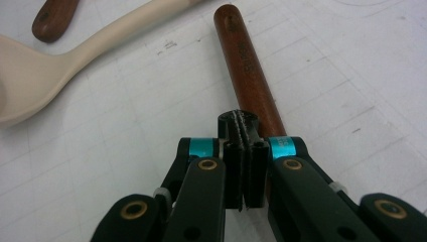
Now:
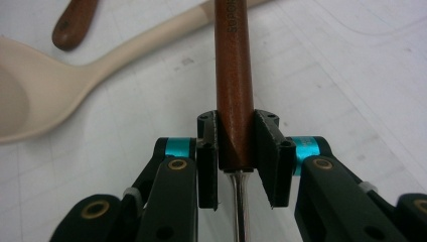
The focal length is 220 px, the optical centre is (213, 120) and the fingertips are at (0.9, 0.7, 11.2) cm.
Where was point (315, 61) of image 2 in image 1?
[303, 35]
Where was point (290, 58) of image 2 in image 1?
[276, 35]
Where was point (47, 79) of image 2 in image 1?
[26, 69]
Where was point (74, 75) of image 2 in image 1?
[52, 64]
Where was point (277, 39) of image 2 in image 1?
[262, 17]
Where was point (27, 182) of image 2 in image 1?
[3, 175]
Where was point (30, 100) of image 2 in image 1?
[8, 91]
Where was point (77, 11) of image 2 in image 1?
[57, 2]
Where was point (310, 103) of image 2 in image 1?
[299, 78]
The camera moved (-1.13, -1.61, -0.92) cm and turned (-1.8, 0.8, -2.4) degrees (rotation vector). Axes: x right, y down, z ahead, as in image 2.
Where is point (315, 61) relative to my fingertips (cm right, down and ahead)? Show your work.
Match in image 1: (303, 35)
Lens distortion: small
Without the rotation = (303, 35) rotated by (1.8, -0.8, 2.4) degrees = (304, 31)
Disparity in y = 31 - 61 = -30 px
Pixels from centre = 31 - 120 = -89 px
Depth = (focal length × move down - pixels from centre × move ahead) / disparity = (220 × (-1.61) - (-89) × (-0.92)) / (-30) = (-354.2 - 81.88) / (-30) = -436.08 / (-30) = 14.5 cm
Right of the camera = (x - centre x) × depth / focal length = (315 - 213) × 14.5 / 220 = 6.7 cm
Down from the camera = (y - centre y) × depth / focal length = (61 - 120) × 14.5 / 220 = -3.9 cm
From the fingertips = (right, down, depth) - fingertips = (6.7, -3.9, 14.5) - (0.9, 0.7, 11.2) = (5.8, -4.6, 3.3) cm
Between the fingers? no
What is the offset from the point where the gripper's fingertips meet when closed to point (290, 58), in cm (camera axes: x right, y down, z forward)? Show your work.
Match in image 1: (276, 35)
Lens distortion: small
Without the rotation = (276, 35) rotated by (1.8, -0.8, 2.4) degrees = (277, 30)
Disparity in y = 30 - 58 = -28 px
Pixels from centre = 30 - 120 = -90 px
Depth = (focal length × move down - pixels from centre × move ahead) / disparity = (220 × (-1.61) - (-90) × (-0.92)) / (-28) = (-354.2 - 82.8) / (-28) = -437 / (-28) = 15.6 cm
Right of the camera = (x - centre x) × depth / focal length = (290 - 213) × 15.6 / 220 = 5.5 cm
Down from the camera = (y - centre y) × depth / focal length = (58 - 120) × 15.6 / 220 = -4.4 cm
From the fingertips = (right, down, depth) - fingertips = (5.5, -4.4, 15.6) - (0.9, 0.7, 11.2) = (4.6, -5.1, 4.4) cm
Between the fingers? no
